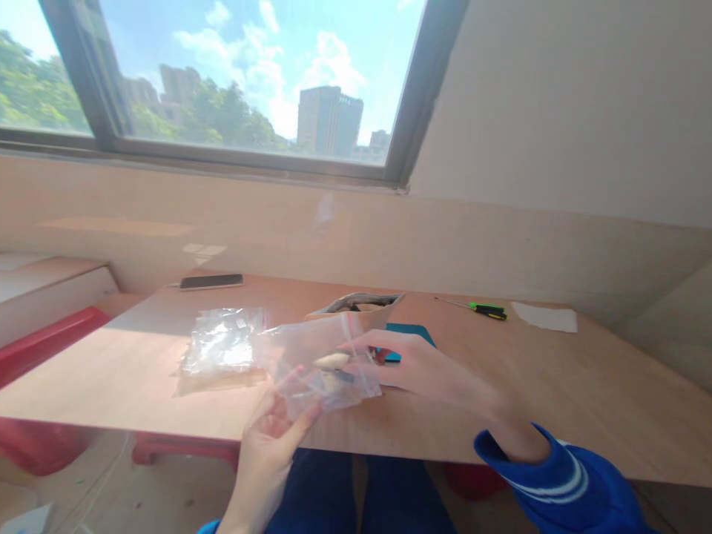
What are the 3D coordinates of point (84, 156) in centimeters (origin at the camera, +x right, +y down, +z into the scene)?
(-68.1, -37.0, 54.3)

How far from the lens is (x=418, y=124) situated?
1.739 ft

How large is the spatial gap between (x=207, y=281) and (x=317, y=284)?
12.61 inches

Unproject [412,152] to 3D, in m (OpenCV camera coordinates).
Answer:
(0.127, -0.352, 0.565)

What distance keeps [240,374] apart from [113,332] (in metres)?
0.30

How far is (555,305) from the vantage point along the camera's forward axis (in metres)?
0.78

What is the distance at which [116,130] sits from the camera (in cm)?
52.1

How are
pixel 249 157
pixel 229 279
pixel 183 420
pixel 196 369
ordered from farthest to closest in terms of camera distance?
pixel 229 279
pixel 249 157
pixel 196 369
pixel 183 420

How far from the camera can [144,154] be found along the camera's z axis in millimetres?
540

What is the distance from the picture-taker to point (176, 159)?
549mm

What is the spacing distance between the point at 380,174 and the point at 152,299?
70.4cm

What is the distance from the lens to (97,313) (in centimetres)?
65.4

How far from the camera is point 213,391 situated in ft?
1.17

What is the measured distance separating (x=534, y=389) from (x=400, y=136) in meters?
0.73

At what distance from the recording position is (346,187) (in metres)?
0.62

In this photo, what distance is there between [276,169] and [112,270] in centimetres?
69.3

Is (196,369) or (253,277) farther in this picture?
(253,277)

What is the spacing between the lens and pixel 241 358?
0.39m

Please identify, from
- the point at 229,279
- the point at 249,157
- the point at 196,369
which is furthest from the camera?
the point at 229,279

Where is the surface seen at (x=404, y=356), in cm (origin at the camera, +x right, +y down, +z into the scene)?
(4.6, 11.4, 23.0)

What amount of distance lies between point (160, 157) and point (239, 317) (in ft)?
1.81
